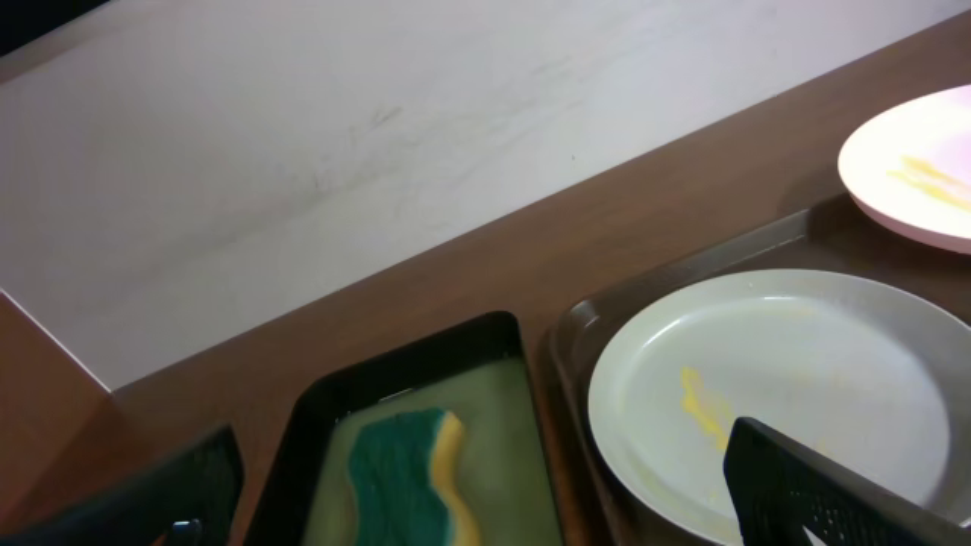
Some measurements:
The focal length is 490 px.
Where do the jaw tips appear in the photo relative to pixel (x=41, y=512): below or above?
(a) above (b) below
a
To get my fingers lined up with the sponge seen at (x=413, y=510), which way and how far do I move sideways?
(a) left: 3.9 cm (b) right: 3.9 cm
a
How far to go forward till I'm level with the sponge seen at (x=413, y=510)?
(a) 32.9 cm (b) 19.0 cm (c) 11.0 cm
c
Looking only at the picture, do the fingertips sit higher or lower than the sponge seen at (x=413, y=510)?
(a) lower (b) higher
b
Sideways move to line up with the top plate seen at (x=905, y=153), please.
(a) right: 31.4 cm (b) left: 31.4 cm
a
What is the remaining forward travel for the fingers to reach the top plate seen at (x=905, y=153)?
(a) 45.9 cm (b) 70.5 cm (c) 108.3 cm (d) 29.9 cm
d
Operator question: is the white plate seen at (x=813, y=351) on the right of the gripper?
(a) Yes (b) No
a
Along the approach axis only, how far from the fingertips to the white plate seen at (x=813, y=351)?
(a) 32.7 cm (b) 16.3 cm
b
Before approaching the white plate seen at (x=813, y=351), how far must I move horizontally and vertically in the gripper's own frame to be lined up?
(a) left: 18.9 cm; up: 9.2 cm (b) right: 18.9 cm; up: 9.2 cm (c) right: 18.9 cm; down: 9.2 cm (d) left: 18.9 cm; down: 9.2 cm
c
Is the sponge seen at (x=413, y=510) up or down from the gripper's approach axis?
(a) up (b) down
b
